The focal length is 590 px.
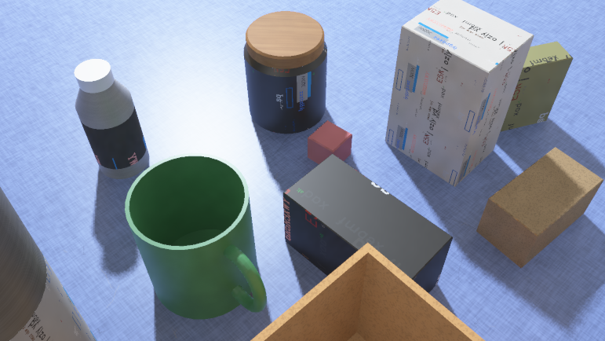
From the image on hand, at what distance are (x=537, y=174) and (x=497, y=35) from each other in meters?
0.127

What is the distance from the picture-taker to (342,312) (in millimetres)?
416

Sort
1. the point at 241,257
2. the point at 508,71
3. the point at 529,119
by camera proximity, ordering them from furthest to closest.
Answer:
the point at 529,119, the point at 508,71, the point at 241,257

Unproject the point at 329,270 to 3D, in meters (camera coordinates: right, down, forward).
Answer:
(0.023, 0.085, 0.498)

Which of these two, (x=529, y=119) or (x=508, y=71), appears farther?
(x=529, y=119)

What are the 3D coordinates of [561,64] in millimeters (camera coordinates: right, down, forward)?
(252, -103, 567)

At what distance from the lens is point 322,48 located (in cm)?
56.6

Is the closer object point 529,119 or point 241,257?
point 241,257

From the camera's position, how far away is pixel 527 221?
1.582ft

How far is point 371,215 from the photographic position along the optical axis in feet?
1.513

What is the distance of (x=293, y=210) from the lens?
18.96 inches

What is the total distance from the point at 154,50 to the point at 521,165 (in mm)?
440

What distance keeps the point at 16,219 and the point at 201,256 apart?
139 mm

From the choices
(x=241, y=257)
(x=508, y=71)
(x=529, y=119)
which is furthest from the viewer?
(x=529, y=119)

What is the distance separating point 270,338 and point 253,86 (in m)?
0.299

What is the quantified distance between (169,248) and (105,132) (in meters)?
0.176

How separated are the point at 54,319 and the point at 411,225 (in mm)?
258

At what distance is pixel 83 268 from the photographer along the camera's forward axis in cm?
51.5

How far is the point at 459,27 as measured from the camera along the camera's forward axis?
0.501 m

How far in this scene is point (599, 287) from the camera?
19.59 inches

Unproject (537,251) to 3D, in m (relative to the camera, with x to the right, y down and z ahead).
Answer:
(0.207, 0.071, 0.512)

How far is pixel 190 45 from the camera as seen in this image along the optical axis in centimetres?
71.8
